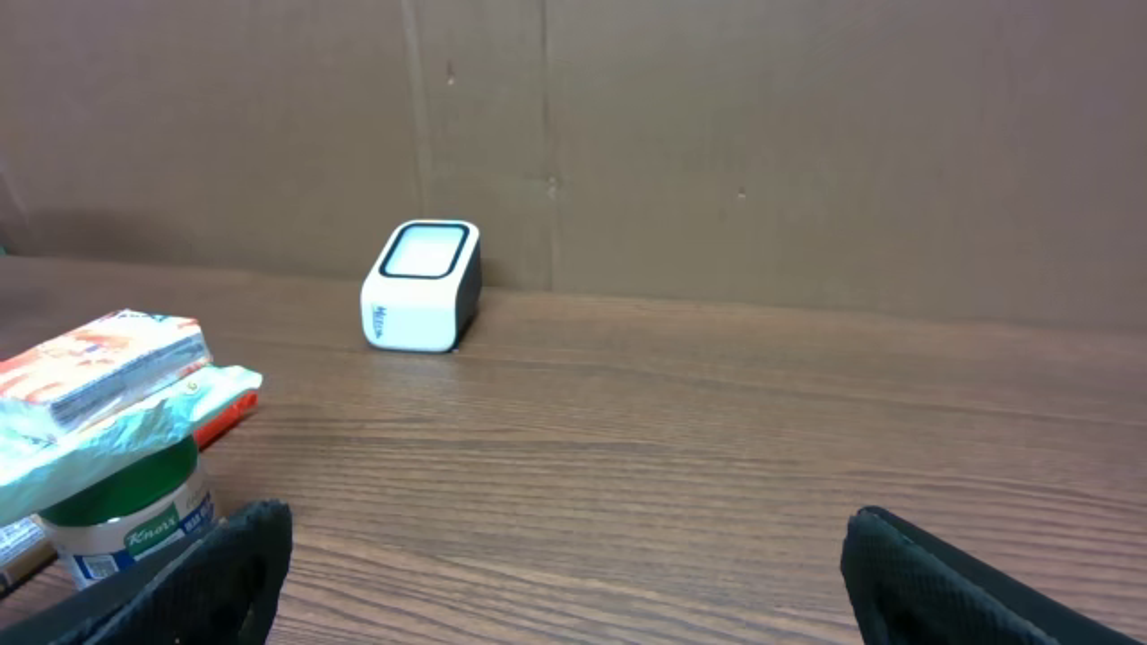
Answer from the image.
Operator: Could you tell me whether the small white boxy scanner would fit into a gap 9 in wide? Reply YES or NO.
Robot: YES.
Operator: The small white boxy scanner is how far from the camera, in inches? Leave out the unit.
Robot: 20.5
